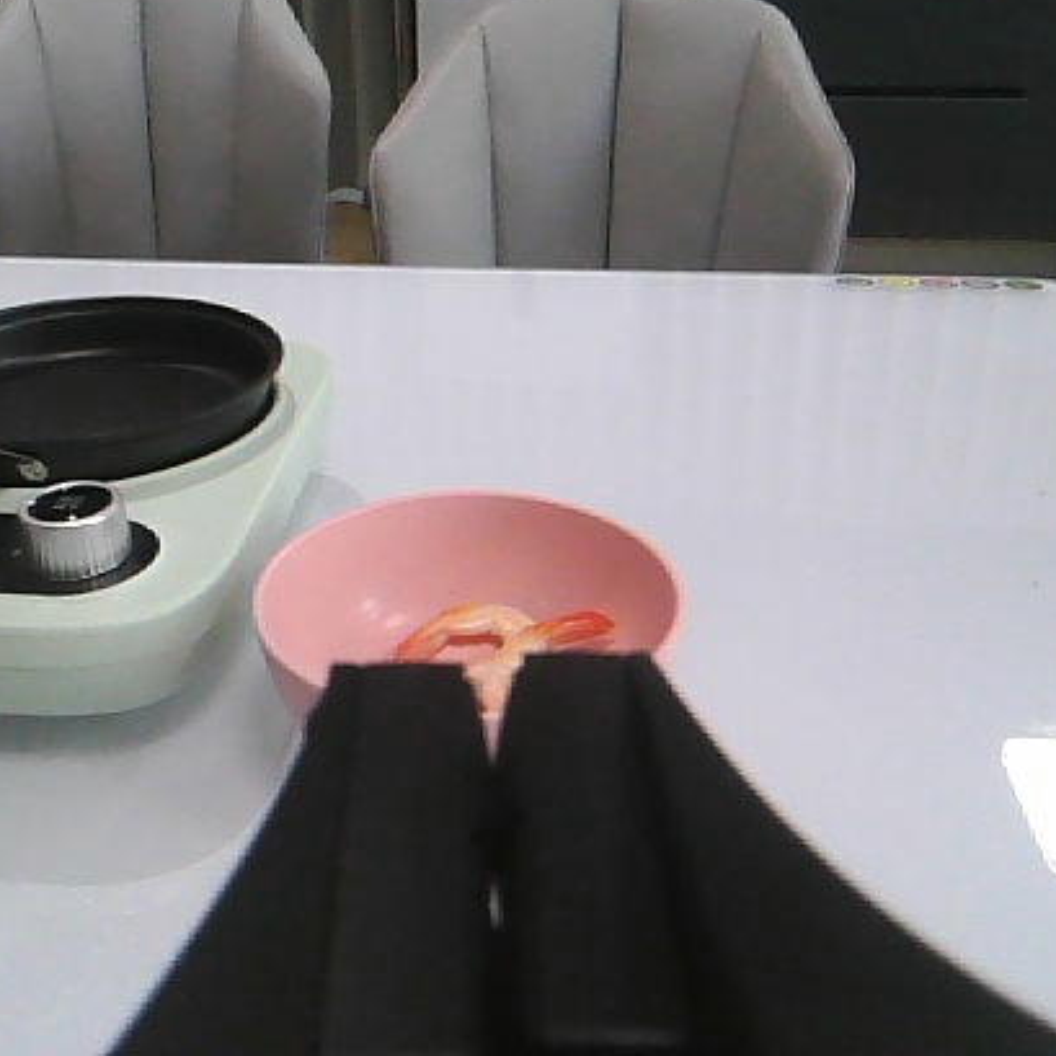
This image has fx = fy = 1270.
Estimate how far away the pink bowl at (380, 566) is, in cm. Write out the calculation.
Actual size: about 13.3 cm
Opposite edges: (256, 622), (655, 552)
Size in the image = sqrt((655 - 256)^2 + (622 - 552)^2) = 405 px
Distance from the camera = focal length * actual size / size in the image = 1270 * 13.3 / 405 = 41.7 cm
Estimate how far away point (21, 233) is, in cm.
170.7
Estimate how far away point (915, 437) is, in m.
0.65
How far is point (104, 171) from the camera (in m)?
1.78
